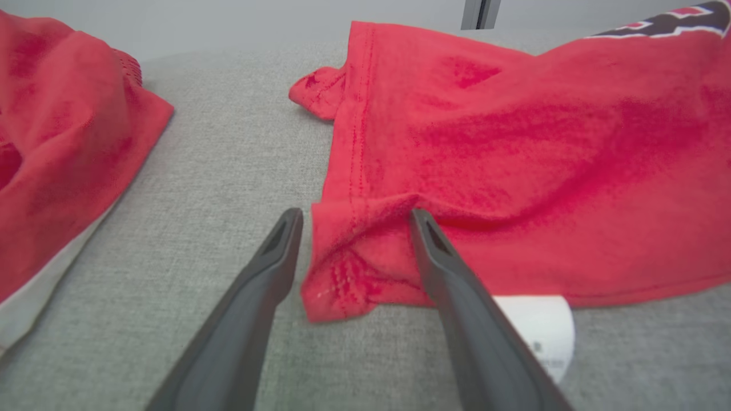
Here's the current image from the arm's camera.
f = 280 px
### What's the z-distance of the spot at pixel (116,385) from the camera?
9.0 cm

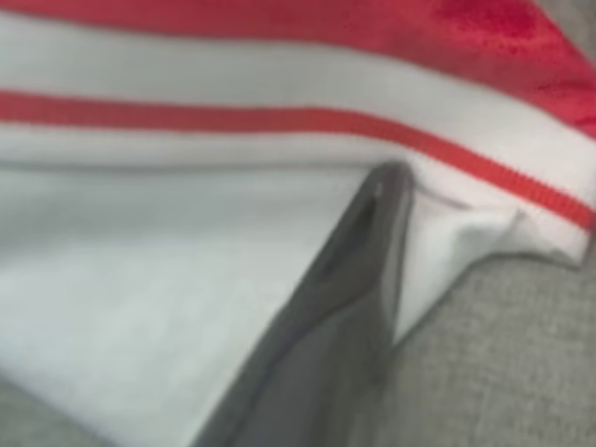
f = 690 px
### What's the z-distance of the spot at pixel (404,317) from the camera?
9.3 cm

